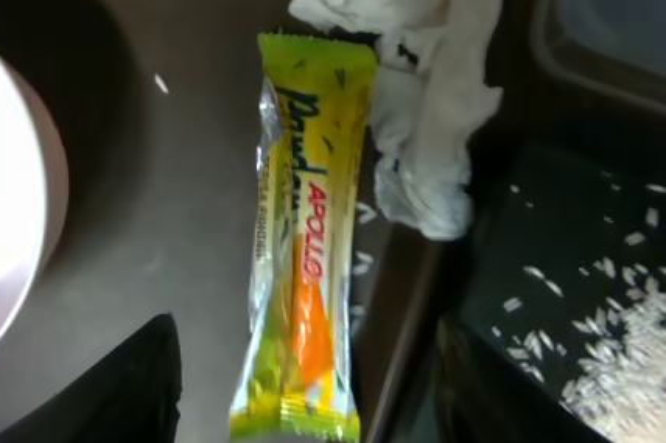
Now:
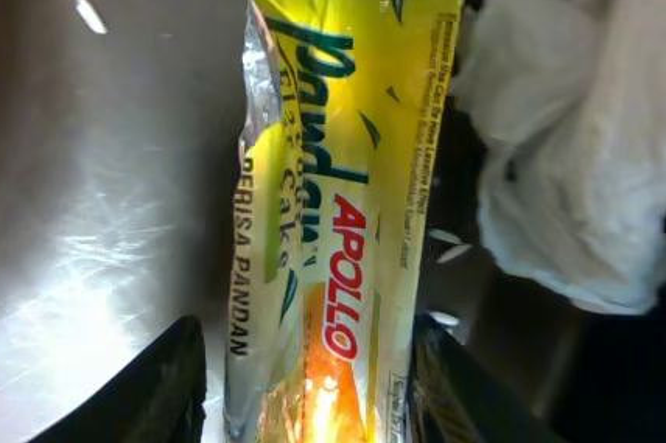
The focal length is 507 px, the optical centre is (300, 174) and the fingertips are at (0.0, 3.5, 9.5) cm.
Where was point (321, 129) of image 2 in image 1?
[301, 145]
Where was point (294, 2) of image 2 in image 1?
[286, 77]
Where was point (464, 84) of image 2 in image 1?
[371, 119]
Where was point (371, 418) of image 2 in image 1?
[330, 311]
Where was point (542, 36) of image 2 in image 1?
[400, 93]
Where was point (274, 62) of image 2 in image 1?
[278, 109]
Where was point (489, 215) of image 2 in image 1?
[380, 189]
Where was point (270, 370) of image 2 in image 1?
[274, 272]
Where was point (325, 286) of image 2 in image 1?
[304, 236]
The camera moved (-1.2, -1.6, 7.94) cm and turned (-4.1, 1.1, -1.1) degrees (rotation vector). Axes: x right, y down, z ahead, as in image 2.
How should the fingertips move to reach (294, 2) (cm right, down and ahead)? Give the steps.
In image 1: (286, 77)
Lens distortion: small
Corrected for the turn = (286, 77) rotated by (4.1, -1.1, 1.1) degrees = (278, 38)
Disparity in y = 38 - 2 = 36 px
Pixels from centre = 38 - 174 = -136 px
Depth = (focal length * move down - pixels from centre * move ahead) / disparity = (507 * (-1.6) - (-136) * 7.94) / 36 = (-811.2 - (-1079.84)) / 36 = 268.64 / 36 = 7.5 cm
Right of the camera = (x - centre x) * depth / focal length = (294 - 300) * 7.5 / 507 = -0.1 cm
Down from the camera = (y - centre y) * depth / focal length = (2 - 174) * 7.5 / 507 = -2.5 cm
From the fingertips = (right, down, depth) - fingertips = (-0.1, -2.5, 7.5) - (0.0, 3.5, 9.5) = (-0.1, -6.0, -2.0) cm
Between the fingers? no
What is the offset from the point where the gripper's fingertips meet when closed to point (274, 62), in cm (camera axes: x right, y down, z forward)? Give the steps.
In image 1: (278, 109)
Lens distortion: small
Corrected for the turn = (278, 109) rotated by (4.1, -1.1, 1.1) degrees = (270, 71)
Disparity in y = 71 - 62 = 9 px, too small to triangulate
Estimated depth ~ 8.3 cm
Right of the camera = (x - centre x) * depth / focal length = (274 - 300) * 8.3 / 507 = -0.4 cm
Down from the camera = (y - centre y) * depth / focal length = (62 - 174) * 8.3 / 507 = -1.8 cm
From the fingertips = (right, down, depth) - fingertips = (-0.4, -1.8, 8.3) - (0.0, 3.5, 9.5) = (-0.4, -5.3, -1.2) cm
Between the fingers? no
